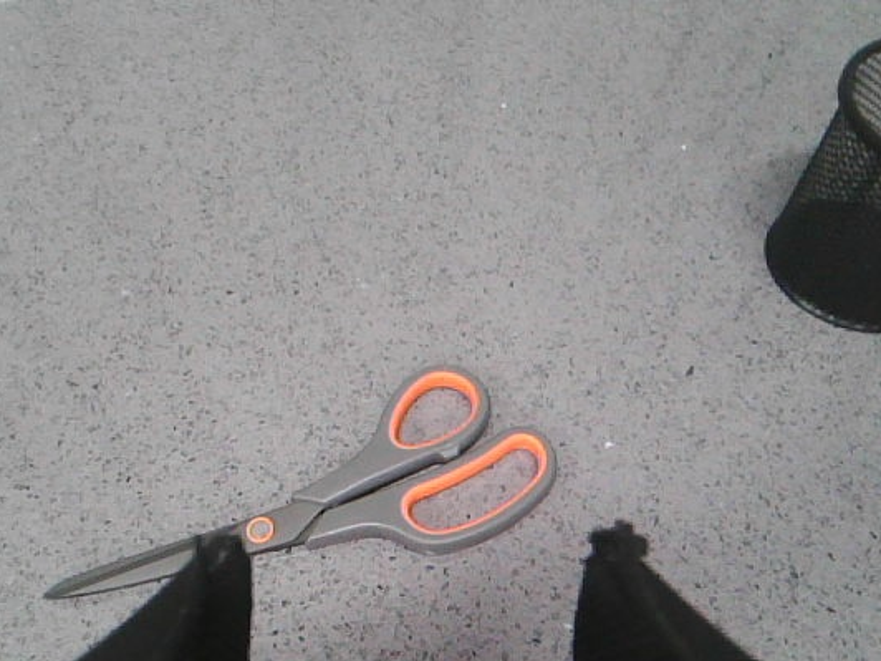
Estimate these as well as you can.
Operator: Is the scissors at a distance of less than 40 cm from the tips of the gripper fingers? Yes or no?
Robot: yes
